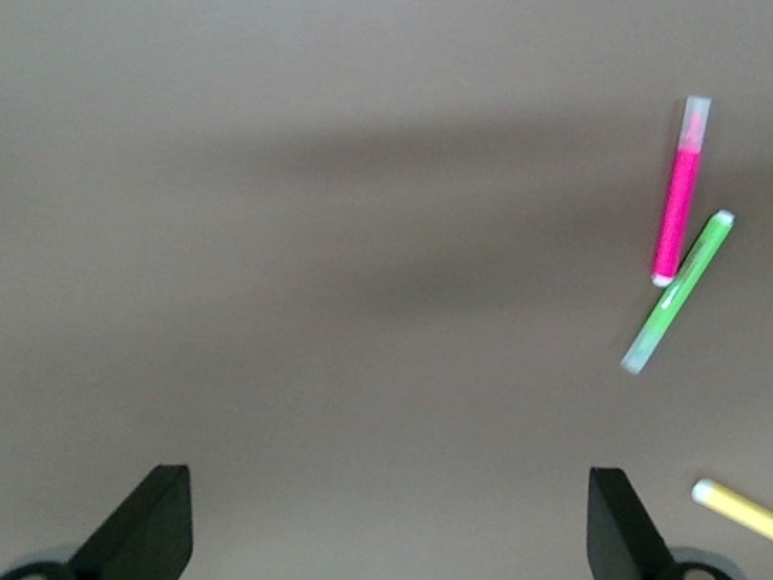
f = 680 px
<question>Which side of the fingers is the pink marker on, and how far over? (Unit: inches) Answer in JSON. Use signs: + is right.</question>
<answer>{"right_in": 7.0}</answer>
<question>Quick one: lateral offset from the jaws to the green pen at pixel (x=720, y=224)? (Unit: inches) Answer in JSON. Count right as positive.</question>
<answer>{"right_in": 8.1}</answer>
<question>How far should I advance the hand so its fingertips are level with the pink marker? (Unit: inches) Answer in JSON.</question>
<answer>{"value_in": 11.5}</answer>
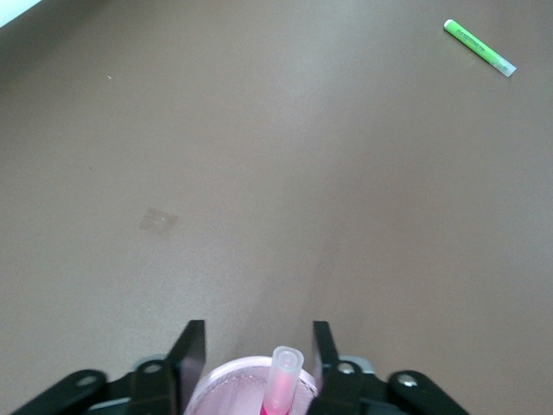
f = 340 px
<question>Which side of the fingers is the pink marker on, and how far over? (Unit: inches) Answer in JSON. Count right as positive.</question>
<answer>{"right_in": 0.6}</answer>
